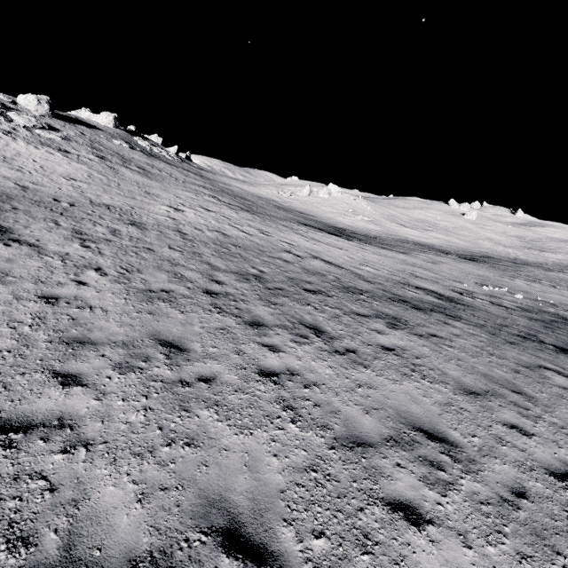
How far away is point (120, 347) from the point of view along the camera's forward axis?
600cm

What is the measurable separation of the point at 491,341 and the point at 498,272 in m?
24.5

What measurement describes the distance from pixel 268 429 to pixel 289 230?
20415mm

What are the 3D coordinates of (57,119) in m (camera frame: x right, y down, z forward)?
(-28.34, -20.58, 35.50)

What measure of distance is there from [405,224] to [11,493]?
64.3 metres

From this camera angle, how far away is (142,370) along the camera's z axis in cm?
552

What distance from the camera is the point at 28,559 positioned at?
2.82 meters

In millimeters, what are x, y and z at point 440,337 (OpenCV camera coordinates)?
(5602, 1920, 10156)

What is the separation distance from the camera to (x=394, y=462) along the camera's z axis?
4797 mm

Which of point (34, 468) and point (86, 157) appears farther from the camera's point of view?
point (86, 157)

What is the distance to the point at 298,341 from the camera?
7.80 m

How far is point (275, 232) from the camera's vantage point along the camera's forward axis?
21.7 m

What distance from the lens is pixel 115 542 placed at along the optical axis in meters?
3.08

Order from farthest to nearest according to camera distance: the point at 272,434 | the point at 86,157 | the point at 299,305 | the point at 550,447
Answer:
1. the point at 86,157
2. the point at 299,305
3. the point at 550,447
4. the point at 272,434

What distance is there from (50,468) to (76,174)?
951 inches

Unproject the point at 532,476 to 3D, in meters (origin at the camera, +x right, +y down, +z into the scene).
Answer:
(4.52, 3.50, 5.17)

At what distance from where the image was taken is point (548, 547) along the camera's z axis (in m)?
4.04

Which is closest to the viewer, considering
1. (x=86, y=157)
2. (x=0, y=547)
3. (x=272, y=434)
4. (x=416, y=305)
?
(x=0, y=547)

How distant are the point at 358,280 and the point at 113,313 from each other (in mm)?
11084

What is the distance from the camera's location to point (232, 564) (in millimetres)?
3119

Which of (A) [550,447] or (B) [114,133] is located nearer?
(A) [550,447]

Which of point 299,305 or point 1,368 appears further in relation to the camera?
point 299,305

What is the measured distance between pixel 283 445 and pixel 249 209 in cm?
2729
